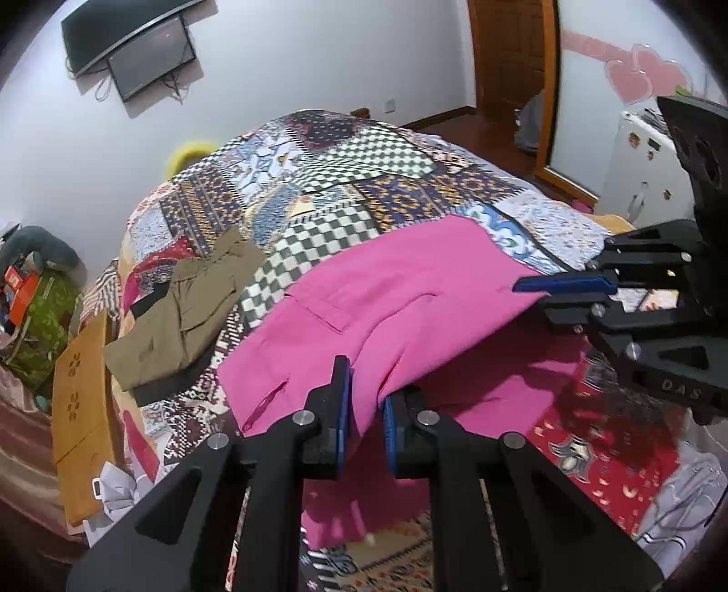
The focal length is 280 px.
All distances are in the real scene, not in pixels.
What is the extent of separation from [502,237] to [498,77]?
6.766ft

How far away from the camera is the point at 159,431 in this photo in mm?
279

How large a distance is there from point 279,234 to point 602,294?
1.155 ft

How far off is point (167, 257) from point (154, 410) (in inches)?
13.61

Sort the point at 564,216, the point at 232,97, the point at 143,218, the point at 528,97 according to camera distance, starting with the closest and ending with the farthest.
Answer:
the point at 564,216 → the point at 143,218 → the point at 232,97 → the point at 528,97

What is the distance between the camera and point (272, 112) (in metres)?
1.216

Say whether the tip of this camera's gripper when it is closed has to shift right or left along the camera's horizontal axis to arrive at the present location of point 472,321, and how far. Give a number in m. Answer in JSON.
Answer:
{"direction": "right", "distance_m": 0.053}

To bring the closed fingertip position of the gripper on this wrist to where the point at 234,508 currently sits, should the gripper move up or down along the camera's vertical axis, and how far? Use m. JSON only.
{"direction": "down", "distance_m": 0.019}

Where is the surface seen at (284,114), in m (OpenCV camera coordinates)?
(-0.441, -0.980, 1.263)

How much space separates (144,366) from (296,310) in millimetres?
317

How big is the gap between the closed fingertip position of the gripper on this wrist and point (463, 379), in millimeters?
71

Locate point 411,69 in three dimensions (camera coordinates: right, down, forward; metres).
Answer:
(0.320, -1.545, 1.455)

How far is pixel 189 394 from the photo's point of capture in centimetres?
31.6

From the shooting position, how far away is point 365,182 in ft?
1.401

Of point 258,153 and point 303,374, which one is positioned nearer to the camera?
point 303,374

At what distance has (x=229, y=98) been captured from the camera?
102.7 centimetres

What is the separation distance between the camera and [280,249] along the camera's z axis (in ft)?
1.081

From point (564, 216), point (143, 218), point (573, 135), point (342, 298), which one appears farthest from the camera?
point (573, 135)

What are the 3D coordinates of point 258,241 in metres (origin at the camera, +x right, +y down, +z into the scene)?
(-0.175, -0.086, 0.433)

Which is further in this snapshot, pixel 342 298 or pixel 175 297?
pixel 175 297

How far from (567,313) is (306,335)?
0.164 meters

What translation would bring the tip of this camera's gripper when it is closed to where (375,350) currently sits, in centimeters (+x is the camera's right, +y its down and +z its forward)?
(0.4, -1.1, -1.4)

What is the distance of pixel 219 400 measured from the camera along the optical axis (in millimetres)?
253

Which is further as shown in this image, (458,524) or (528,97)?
(528,97)

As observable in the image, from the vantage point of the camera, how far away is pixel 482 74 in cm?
153.6

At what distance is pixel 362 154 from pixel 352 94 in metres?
1.265

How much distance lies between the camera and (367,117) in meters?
0.909
